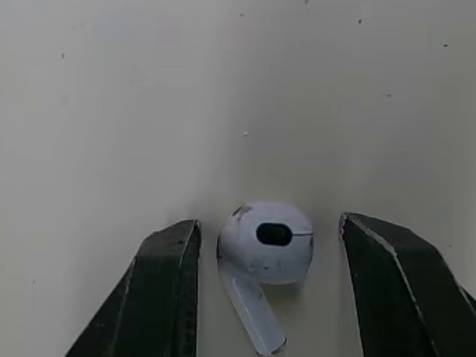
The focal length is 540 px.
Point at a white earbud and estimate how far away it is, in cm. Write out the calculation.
Position in the image: (264, 241)
Endpoints: (242, 321), (279, 204)
Size in pixels = sqrt((279 - 242)**2 + (321 - 204)**2) = 123 px
Actual size ~ 2.3 cm
Distance = focal length * actual size / size in pixels = 540 * 2.3 / 123 = 10.1 cm
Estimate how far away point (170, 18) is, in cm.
9.8
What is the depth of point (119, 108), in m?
0.100
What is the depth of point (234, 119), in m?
0.101
